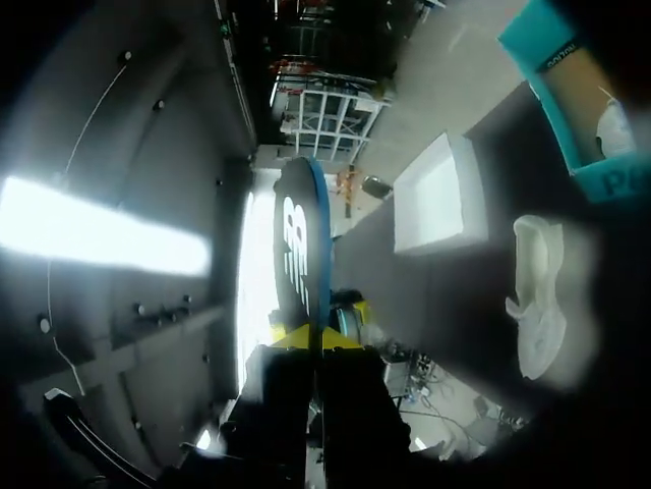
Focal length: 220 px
Checking: how far is point x=224, y=198 from my camera right now? (Unit: centimeters)

475 centimetres

What is the depth value of point x=386, y=223? (Unit: centimeters)

111 centimetres

quick q: point x=333, y=125 under 200 centimetres from the cam? (yes/no)

no

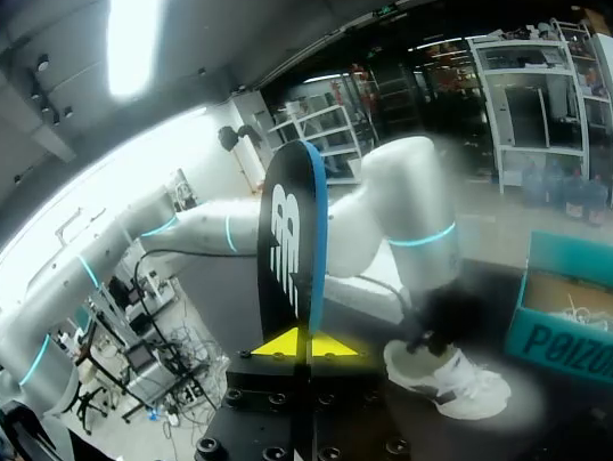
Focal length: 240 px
Checking: how far is point x=168, y=167 from my camera right now? (Unit: centimeters)

384 centimetres

What is the depth value of point x=378, y=167? (Unit: centimeters)

26 centimetres

quick q: point x=240, y=127 under 270 centimetres from the cam? (yes/no)

no

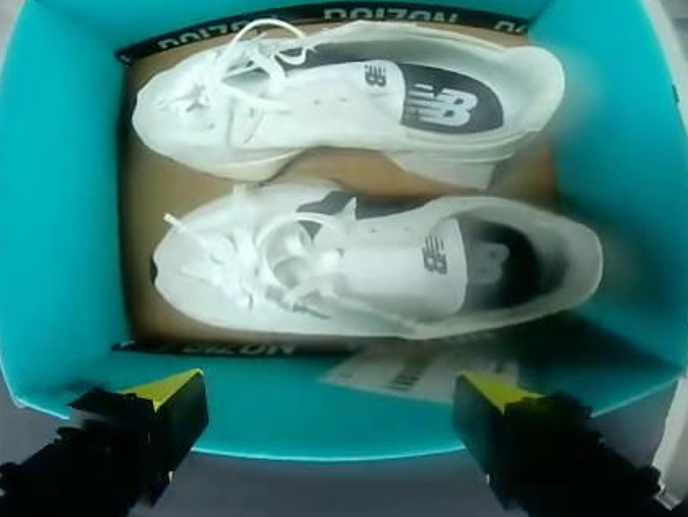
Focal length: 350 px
Checking: how far is point x=550, y=300 from my camera right now? (Unit: centimeters)

16 centimetres

What is the depth value of the teal shoebox at pixel x=54, y=185? (Unit: centimeters)

18 centimetres

quick q: point x=618, y=188 under 30 centimetres from the cam? (yes/no)

yes

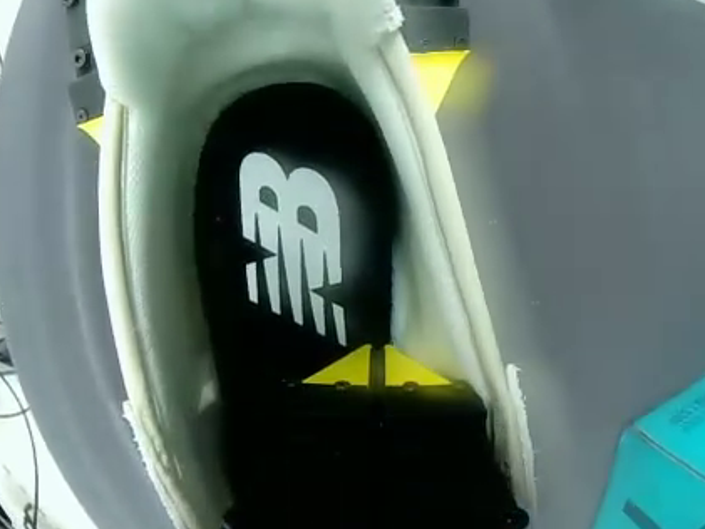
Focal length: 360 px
Checking: how far is point x=519, y=96 from my camera right now? (Unit: centimeters)

14 centimetres

What is the depth value of the insole at pixel x=292, y=231? (Unit: centimeters)

11 centimetres

quick q: point x=504, y=308 under 6 centimetres from the cam? (yes/no)

no

